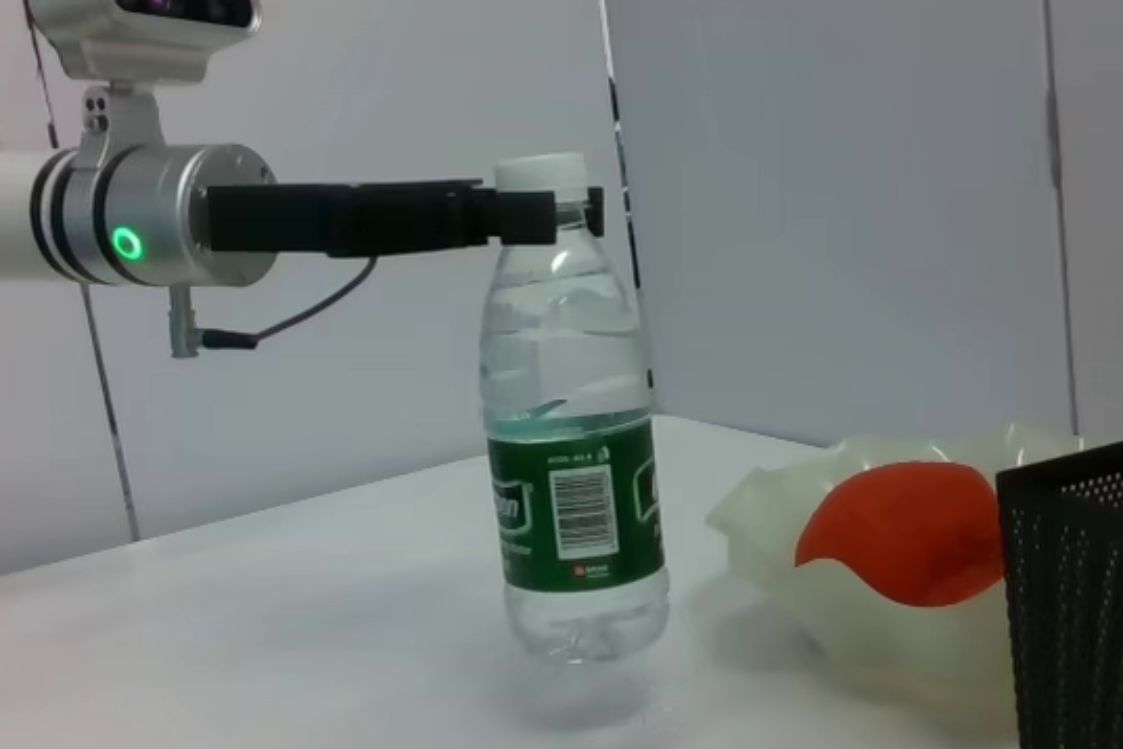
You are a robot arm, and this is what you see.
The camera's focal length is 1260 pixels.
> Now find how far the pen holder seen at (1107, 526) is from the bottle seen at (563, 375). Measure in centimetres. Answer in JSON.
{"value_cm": 18.2}
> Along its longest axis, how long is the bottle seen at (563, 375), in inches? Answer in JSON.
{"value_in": 7.0}
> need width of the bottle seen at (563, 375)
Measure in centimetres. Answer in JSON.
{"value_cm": 5.9}
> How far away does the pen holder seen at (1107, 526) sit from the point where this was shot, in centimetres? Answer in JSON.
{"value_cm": 31.8}
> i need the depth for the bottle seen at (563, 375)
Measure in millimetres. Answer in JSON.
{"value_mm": 434}
